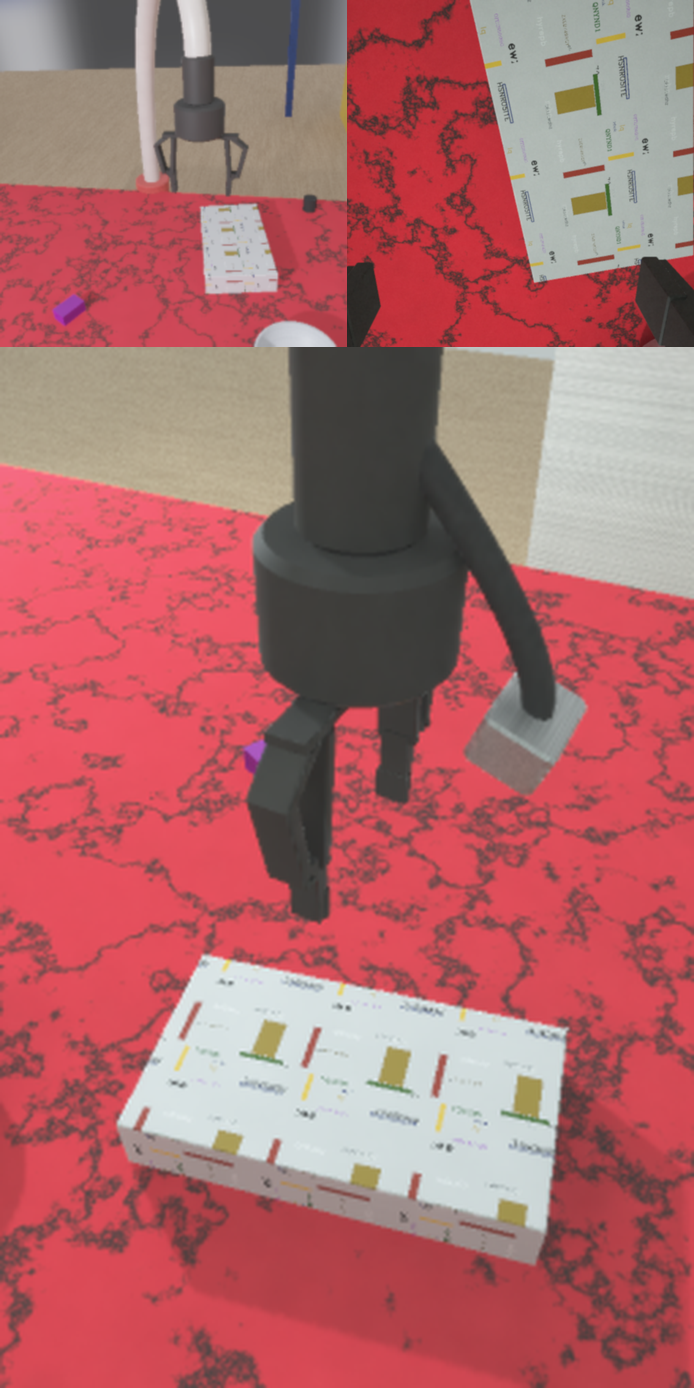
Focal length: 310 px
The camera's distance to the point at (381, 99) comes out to 23.0 centimetres.
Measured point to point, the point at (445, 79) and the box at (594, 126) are 11.2 centimetres apart.
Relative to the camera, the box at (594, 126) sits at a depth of 20.2 centimetres.
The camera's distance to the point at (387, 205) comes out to 26.2 centimetres.
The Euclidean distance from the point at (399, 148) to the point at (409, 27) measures 8.9 centimetres.
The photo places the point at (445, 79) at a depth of 22.6 centimetres.
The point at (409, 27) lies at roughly 21.3 centimetres from the camera.
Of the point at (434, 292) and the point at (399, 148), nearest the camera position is the point at (399, 148).
